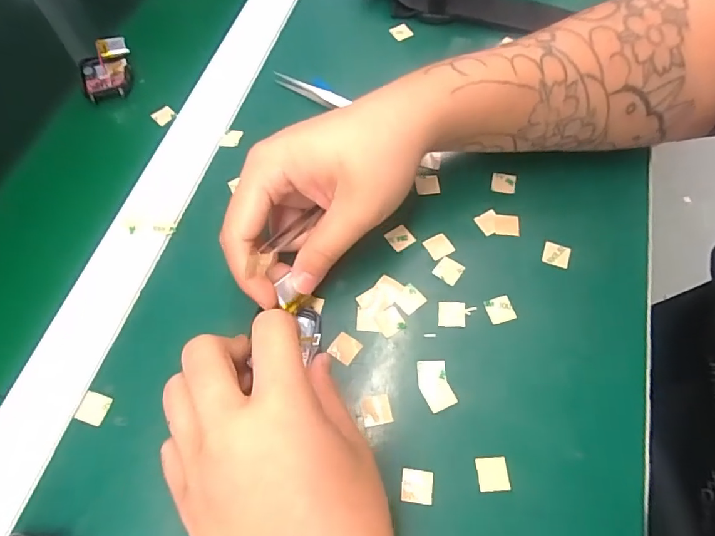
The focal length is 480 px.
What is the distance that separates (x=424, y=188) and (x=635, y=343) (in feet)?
0.52

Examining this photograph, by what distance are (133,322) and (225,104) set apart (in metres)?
0.18

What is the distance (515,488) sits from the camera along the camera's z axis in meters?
0.24

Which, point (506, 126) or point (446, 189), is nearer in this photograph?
point (506, 126)

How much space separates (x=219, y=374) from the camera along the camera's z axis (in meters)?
0.21

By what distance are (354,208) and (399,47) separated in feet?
0.71

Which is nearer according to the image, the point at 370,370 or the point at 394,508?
the point at 394,508

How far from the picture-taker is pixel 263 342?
0.684ft

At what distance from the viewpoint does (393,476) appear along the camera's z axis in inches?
9.68

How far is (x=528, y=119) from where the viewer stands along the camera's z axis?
0.923ft

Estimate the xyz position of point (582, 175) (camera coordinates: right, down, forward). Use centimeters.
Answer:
(15.4, -6.3, 32.9)

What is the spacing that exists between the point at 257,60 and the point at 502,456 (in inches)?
13.28

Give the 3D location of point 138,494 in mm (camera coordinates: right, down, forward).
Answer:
(-111, 115, 245)

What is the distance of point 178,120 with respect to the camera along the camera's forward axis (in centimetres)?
36.3

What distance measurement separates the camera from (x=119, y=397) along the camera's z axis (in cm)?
26.6

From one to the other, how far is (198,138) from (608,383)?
1.022ft

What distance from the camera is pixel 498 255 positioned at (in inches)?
11.94

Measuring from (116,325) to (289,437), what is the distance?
15.7 cm

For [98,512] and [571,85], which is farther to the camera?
[571,85]

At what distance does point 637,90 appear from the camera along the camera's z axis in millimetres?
282

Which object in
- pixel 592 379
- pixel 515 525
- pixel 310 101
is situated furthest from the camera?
pixel 310 101

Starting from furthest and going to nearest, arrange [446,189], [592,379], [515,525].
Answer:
[446,189] → [592,379] → [515,525]

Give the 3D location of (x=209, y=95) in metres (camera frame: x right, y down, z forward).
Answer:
(-0.114, -0.133, 0.372)
